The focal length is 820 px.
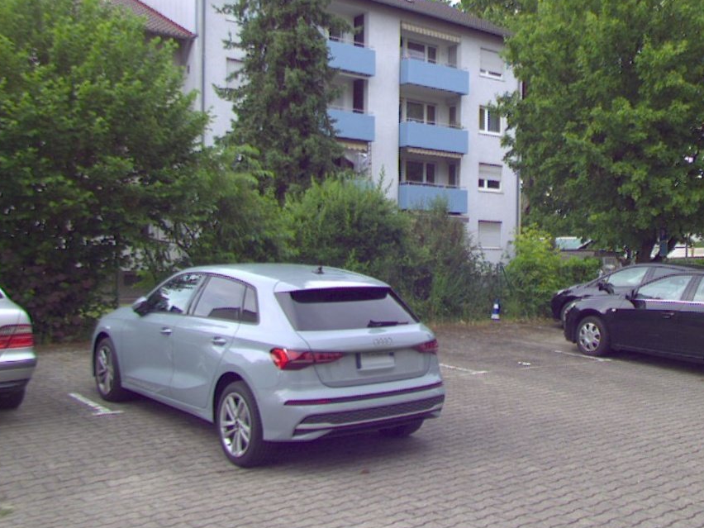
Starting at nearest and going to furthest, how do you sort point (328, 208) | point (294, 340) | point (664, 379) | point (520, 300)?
point (294, 340) < point (664, 379) < point (328, 208) < point (520, 300)

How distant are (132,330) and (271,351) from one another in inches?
94.0

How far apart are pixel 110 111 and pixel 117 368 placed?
450cm

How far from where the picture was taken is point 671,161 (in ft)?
69.7

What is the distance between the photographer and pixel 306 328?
238 inches

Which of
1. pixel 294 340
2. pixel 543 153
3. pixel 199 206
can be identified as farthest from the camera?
pixel 543 153

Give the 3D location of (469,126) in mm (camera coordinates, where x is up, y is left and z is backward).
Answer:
(6474, -5790, -39782)

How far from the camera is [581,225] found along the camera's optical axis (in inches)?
874

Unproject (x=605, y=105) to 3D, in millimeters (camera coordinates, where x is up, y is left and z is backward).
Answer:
(3934, -6559, -20831)

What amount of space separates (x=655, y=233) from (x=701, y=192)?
6.48 feet

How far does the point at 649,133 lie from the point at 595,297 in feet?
36.9

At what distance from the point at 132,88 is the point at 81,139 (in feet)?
3.13

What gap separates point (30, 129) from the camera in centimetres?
1101

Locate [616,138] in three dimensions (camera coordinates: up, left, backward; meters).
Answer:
(2.94, -6.49, -19.68)

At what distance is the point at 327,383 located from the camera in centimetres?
596

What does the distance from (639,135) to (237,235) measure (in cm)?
1009

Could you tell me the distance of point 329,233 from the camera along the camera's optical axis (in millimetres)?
15754

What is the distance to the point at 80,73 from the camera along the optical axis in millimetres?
11538

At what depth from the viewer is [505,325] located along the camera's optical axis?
16607mm

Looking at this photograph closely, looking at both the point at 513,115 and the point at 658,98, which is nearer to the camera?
the point at 658,98

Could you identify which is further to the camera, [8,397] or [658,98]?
[658,98]

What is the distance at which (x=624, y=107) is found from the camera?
18738mm

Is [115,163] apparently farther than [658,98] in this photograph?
No
